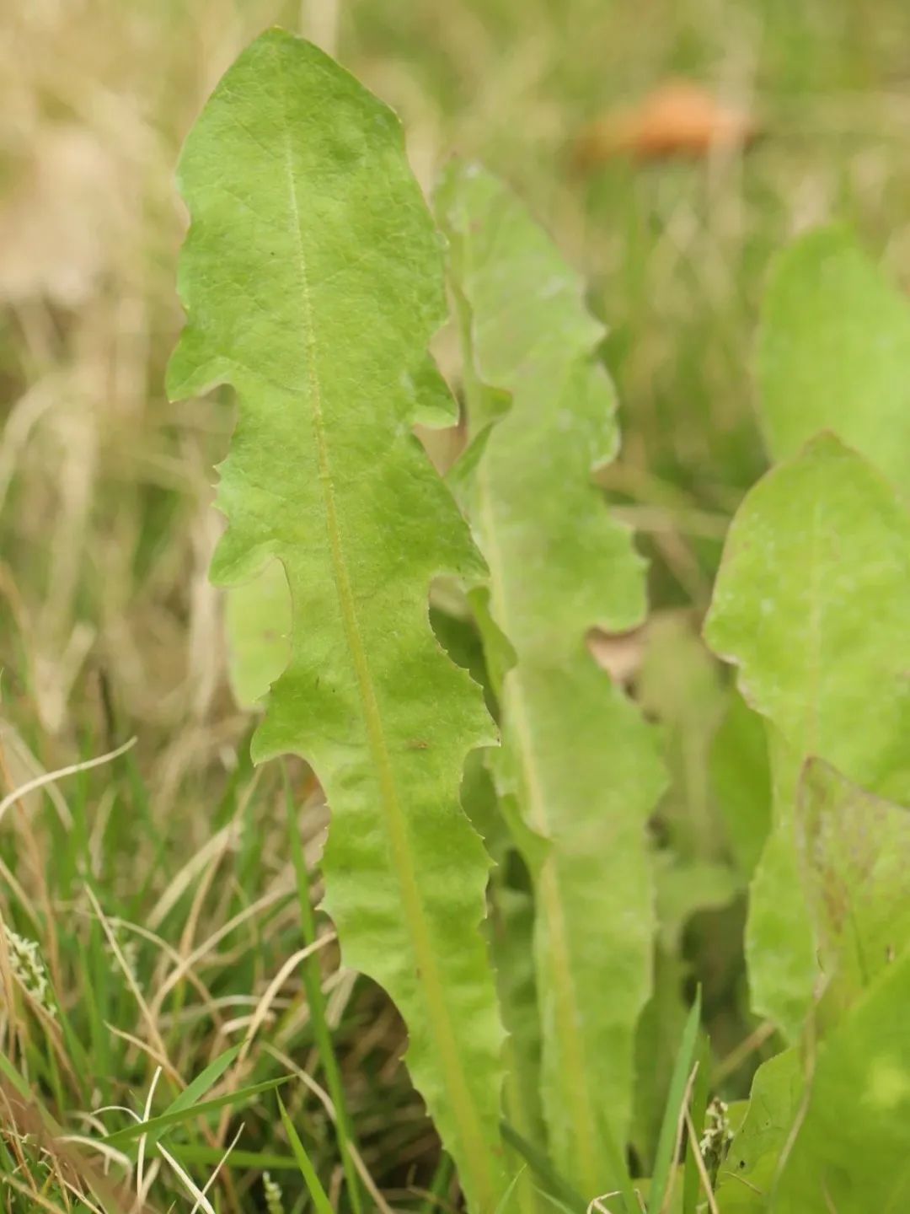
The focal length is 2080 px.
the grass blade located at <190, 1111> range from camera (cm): 24
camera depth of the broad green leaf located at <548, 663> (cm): 28
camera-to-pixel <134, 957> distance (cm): 29
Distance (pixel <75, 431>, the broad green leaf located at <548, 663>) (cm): 16
